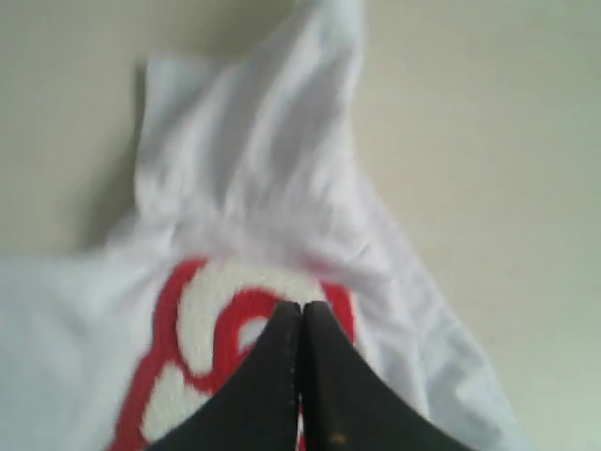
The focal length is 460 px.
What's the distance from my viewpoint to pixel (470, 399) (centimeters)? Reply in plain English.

From the lens, pixel (470, 399) is about 21.4 centimeters away.

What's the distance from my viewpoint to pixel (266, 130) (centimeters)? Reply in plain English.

From the lens, pixel (266, 130) is about 22.9 centimeters away.

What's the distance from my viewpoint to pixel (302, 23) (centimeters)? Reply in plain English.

From the lens, pixel (302, 23) is about 23.2 centimeters away.

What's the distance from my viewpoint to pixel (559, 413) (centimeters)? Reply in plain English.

From the lens, pixel (559, 413) is about 23.0 centimeters away.

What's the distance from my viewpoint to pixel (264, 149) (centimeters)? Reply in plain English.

From the lens, pixel (264, 149) is about 23.1 centimeters away.

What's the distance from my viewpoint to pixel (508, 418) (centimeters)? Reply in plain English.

From the lens, pixel (508, 418) is about 21.5 centimeters away.

